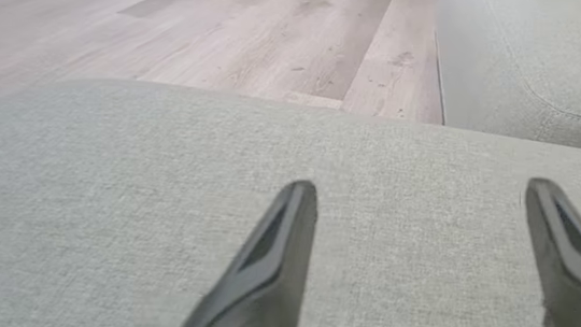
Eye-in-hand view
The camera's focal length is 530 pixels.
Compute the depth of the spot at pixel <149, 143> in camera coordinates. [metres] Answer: 0.336 m
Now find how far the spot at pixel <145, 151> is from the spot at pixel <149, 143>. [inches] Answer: 0.3 in
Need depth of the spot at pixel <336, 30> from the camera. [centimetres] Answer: 169.1 cm
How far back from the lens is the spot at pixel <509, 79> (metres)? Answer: 0.626 m
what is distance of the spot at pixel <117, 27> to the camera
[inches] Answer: 61.3 in
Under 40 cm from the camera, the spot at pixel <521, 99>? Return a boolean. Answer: False
